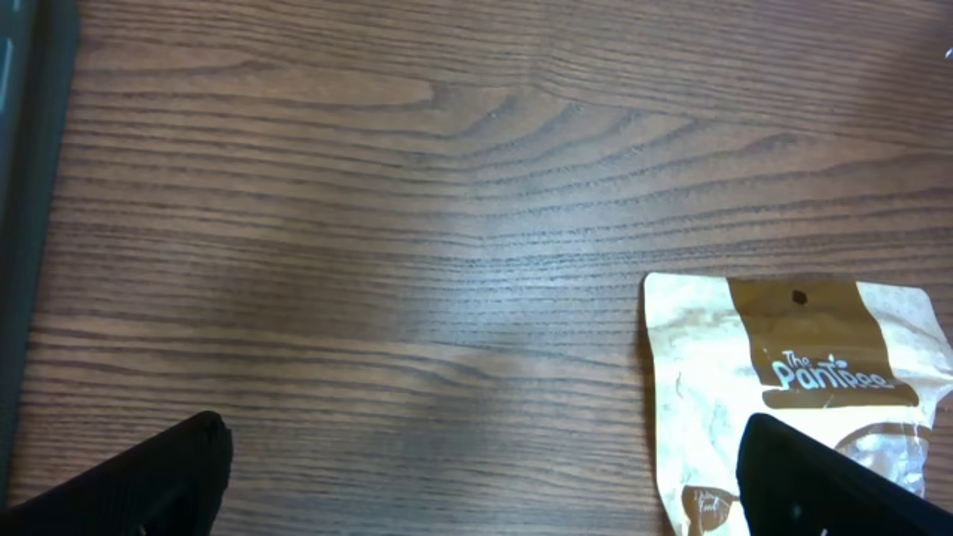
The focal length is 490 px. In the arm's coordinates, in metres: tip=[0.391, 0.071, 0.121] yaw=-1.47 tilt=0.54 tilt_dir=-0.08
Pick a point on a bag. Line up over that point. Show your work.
Bag: at (815, 352)
Spot straight below the gripper: (446, 363)
Gap right in the image ≈ 0.171 m
Gap up in the image ≈ 0.006 m
Image right, in the arm's axes = (cos(yaw), sin(yaw)) = (cos(-1.47), sin(-1.47)) = (0.101, -0.995)
Image up, in the arm's axes = (-sin(yaw), cos(yaw)) = (0.995, 0.101)
Move = gap right × image right + gap up × image up = 0.171 × (0.101, -0.995) + 0.006 × (0.995, 0.101) = (0.023, -0.170) m
Goal = tip + move = (0.391, 0.071) + (0.023, -0.170) = (0.414, -0.099) m
Length of the move = √(0.023² + (-0.170)²) = 0.172 m
Lined up already (within 0.02 m)? 0.172 ≥ 0.02, so no
